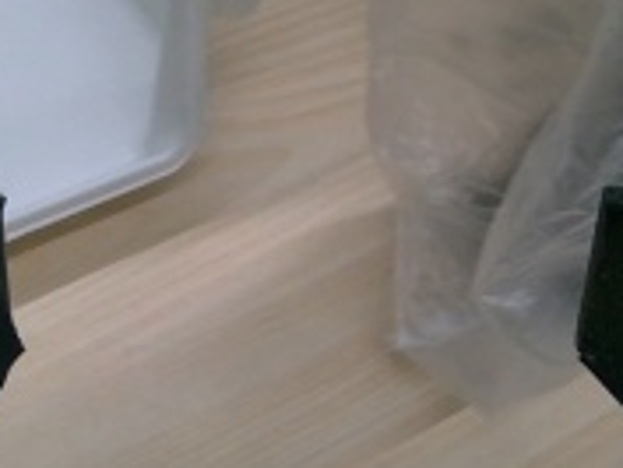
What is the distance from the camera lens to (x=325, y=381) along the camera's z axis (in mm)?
232

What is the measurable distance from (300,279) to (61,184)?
87mm

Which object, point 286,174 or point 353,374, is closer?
point 353,374

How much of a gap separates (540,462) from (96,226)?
155mm

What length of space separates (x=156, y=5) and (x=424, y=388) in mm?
171

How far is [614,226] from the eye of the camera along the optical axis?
0.328ft

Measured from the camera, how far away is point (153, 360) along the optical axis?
0.226m

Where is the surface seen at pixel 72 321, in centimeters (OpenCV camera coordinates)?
(-7.3, 2.7, 22.7)

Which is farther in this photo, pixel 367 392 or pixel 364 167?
pixel 364 167

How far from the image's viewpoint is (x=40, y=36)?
29.0 centimetres

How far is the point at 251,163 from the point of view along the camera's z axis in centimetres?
27.4

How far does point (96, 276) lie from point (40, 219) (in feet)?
0.082

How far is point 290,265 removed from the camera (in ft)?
0.829

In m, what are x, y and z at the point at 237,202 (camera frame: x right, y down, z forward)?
(-0.026, -0.011, 0.263)

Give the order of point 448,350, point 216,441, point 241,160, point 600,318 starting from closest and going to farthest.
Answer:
point 600,318
point 216,441
point 448,350
point 241,160

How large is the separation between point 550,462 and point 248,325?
3.84 inches

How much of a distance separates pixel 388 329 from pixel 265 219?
55mm

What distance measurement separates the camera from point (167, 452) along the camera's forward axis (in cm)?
21.1

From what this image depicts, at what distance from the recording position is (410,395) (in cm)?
23.4

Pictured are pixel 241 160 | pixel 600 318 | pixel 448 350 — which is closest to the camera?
pixel 600 318

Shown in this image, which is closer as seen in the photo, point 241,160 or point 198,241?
point 198,241

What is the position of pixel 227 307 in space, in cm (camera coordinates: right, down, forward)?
(-2.7, 2.3, 24.0)

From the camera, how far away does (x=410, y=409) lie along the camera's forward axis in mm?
231
